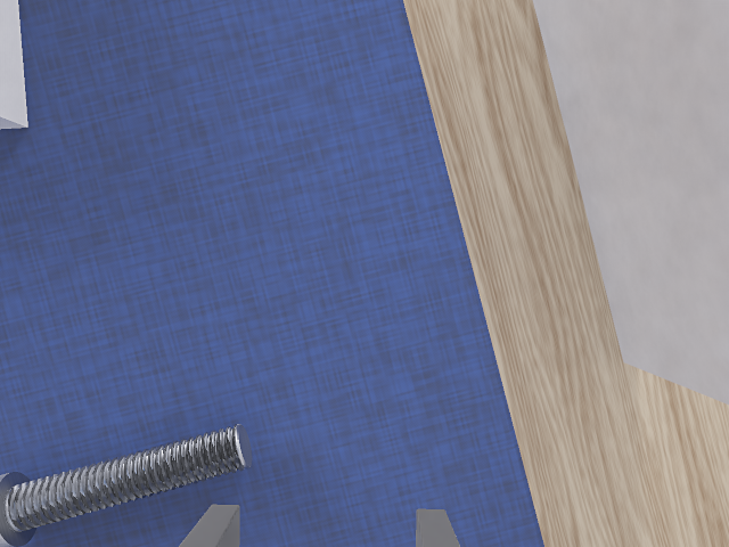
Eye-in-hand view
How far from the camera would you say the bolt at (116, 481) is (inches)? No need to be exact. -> about 8 in
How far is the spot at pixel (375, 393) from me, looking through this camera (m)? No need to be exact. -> about 0.22 m
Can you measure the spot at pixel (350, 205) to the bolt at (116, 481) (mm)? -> about 123 mm
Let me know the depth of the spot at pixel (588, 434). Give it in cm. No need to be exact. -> about 94 cm
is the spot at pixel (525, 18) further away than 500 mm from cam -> yes
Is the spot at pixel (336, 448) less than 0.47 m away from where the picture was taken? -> yes
